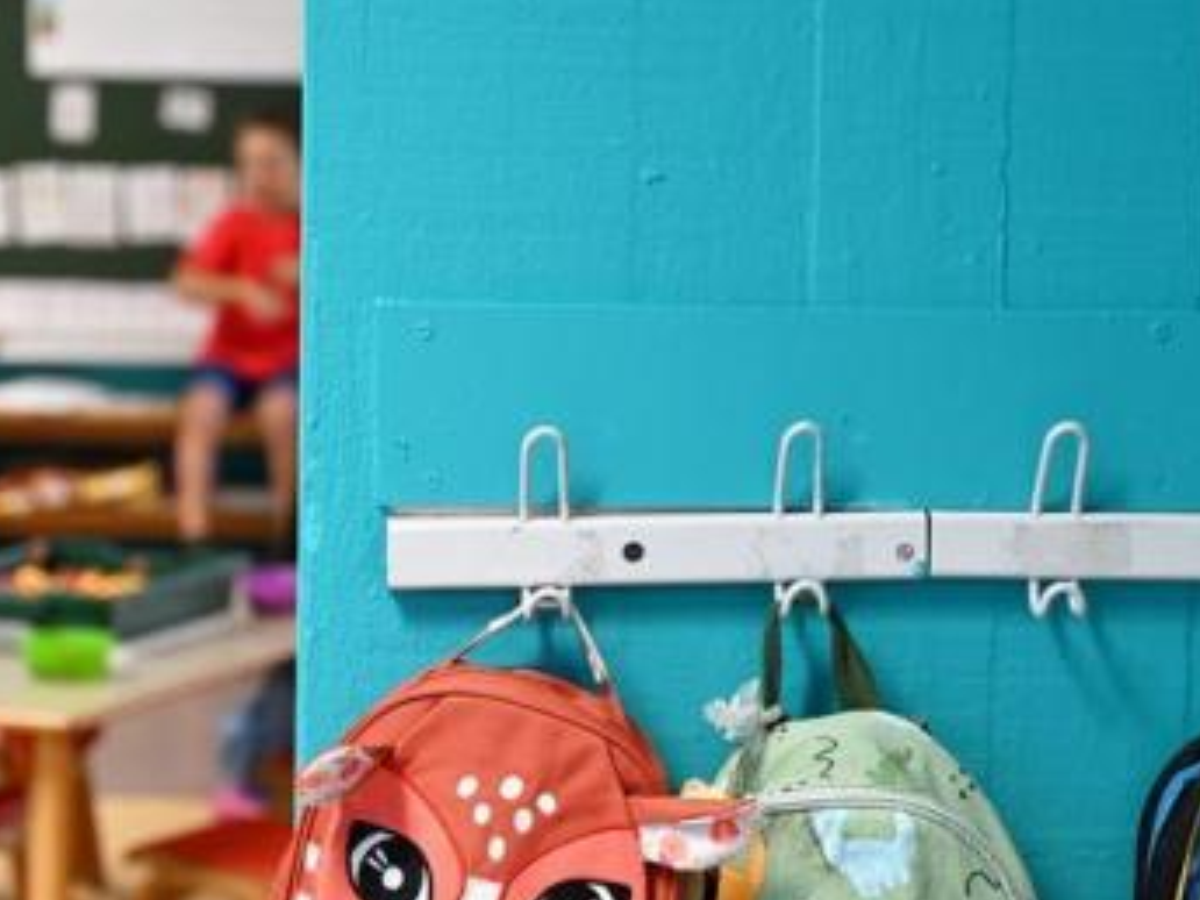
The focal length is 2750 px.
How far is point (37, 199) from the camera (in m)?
7.656
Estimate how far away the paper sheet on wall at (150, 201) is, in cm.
763.3
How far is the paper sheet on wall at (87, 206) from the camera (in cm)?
765.2
